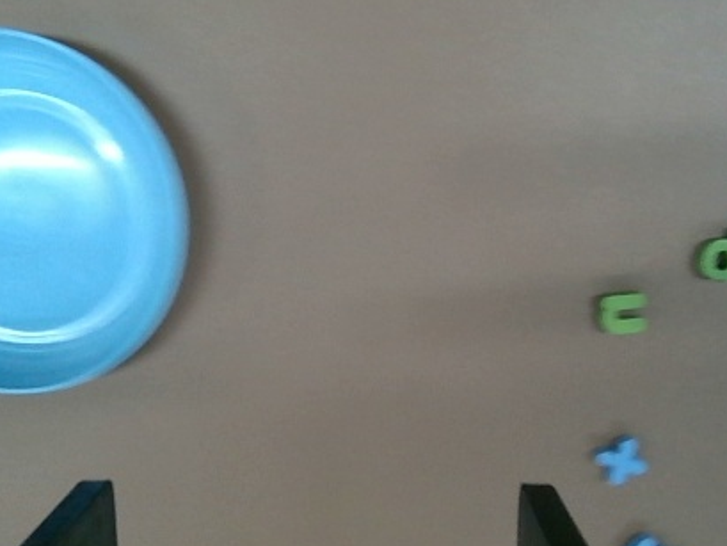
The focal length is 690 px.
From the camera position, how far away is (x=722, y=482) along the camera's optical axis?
0.43m

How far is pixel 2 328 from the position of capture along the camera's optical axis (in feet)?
1.32

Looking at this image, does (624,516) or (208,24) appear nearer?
(208,24)

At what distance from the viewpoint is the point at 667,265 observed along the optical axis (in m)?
0.40

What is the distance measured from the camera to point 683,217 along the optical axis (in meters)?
0.40

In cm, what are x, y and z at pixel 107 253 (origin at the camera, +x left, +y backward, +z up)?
(14.7, -39.3, 1.1)

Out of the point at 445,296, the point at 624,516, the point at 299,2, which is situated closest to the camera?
the point at 299,2

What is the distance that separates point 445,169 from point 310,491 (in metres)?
0.21

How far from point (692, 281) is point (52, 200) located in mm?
372

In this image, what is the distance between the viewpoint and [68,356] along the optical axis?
0.39 metres

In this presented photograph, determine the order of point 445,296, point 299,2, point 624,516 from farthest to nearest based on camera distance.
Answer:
1. point 624,516
2. point 445,296
3. point 299,2

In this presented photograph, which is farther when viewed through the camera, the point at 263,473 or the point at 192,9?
the point at 263,473

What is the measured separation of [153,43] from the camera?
0.37 metres

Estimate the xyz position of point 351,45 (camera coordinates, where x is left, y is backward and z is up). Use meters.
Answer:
(0.007, -0.375, 0.125)

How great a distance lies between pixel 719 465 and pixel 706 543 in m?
0.05

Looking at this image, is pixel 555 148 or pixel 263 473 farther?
pixel 263 473

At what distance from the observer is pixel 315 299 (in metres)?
0.40

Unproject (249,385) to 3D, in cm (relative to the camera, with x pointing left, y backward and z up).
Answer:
(6.8, -41.3, -6.7)

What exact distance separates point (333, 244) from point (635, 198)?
0.17 metres

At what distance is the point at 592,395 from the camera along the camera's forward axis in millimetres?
416

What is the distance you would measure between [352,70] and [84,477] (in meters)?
0.29

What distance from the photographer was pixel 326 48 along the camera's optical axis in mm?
375

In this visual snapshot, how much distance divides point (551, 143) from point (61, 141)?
0.27 m
